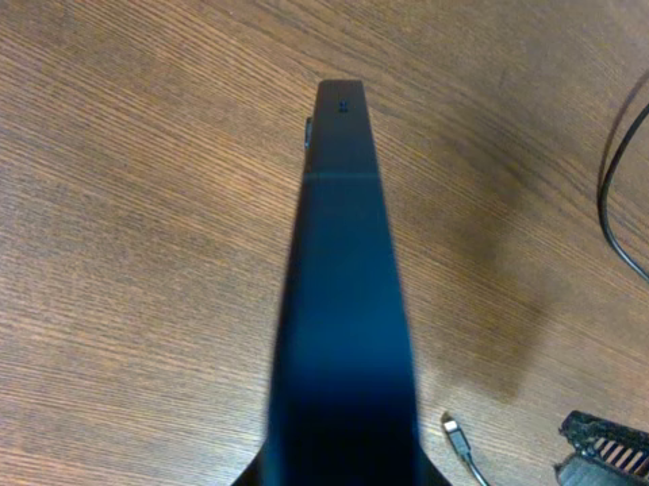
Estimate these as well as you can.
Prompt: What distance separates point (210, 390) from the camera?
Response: 23.3 cm

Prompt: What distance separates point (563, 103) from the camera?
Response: 28.8 cm

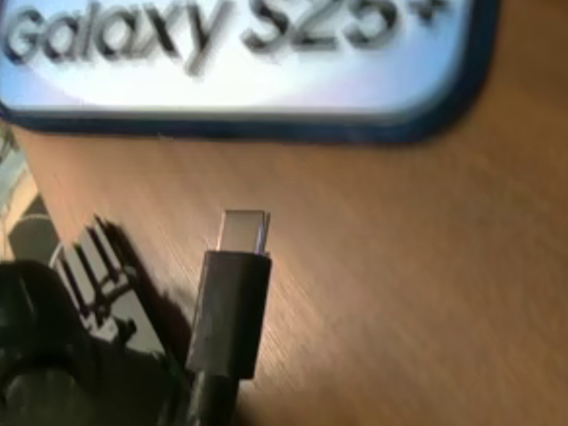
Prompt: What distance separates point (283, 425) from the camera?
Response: 37.0 cm

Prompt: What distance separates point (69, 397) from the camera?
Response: 32.6 cm

